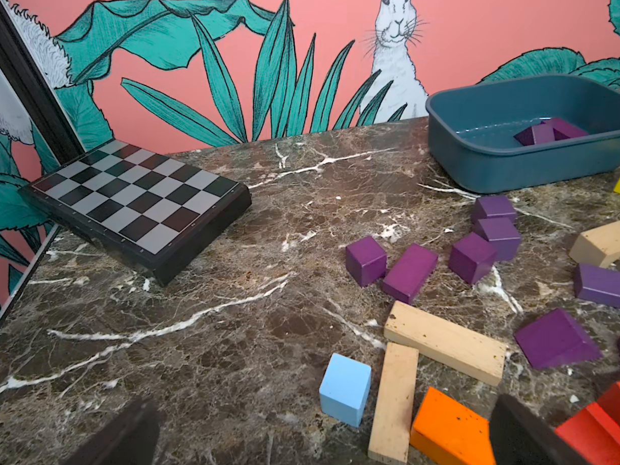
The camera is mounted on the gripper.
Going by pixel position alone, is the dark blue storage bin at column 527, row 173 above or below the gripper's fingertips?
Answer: above
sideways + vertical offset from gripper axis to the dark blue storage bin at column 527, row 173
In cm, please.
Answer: right 23.9 cm, down 4.3 cm
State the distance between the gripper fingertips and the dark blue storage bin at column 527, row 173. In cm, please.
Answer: 39.4 cm
